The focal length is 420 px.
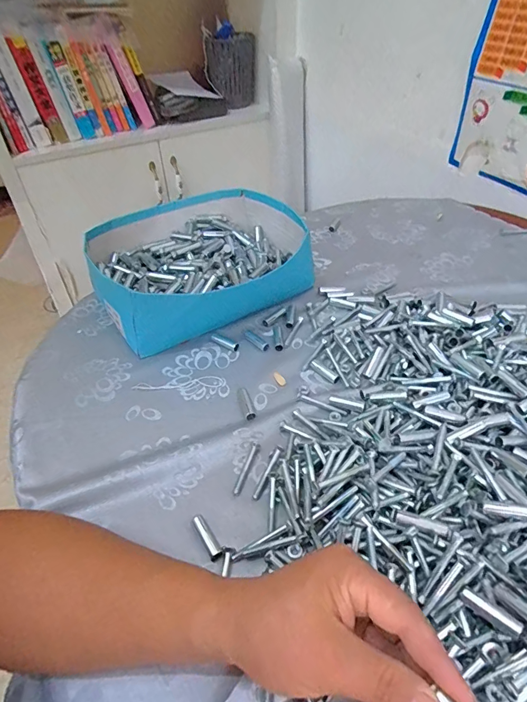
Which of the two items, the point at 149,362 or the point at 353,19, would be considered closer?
the point at 149,362

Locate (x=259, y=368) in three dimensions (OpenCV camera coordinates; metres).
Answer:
(-0.005, 0.022, 0.514)

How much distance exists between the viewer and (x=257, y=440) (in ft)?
1.416

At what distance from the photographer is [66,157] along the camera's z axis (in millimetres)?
1039

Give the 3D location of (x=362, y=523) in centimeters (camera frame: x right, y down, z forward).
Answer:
(7.9, 13.7, 33.4)

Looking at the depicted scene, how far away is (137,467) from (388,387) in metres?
0.280

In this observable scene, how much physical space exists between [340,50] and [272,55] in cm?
19.8

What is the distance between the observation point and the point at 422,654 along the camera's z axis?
8.69 inches

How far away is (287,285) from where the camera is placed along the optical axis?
0.582 m

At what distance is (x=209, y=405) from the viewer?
475 mm

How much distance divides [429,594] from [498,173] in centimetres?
77.1

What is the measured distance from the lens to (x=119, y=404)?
0.479 m

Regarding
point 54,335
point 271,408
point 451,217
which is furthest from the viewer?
point 451,217

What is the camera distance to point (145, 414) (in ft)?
1.538

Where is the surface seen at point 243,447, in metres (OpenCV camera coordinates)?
(-0.021, 0.098, 0.427)

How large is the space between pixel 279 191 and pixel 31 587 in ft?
4.286

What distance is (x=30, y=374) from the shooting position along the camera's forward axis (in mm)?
522

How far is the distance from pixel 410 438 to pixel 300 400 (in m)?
0.121

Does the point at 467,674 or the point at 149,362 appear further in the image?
the point at 149,362

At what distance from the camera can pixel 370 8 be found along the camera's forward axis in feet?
3.179

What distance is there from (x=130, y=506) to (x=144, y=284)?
309mm

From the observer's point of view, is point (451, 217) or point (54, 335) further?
point (451, 217)

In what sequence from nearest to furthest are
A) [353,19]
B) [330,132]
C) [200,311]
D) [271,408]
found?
1. [271,408]
2. [200,311]
3. [353,19]
4. [330,132]
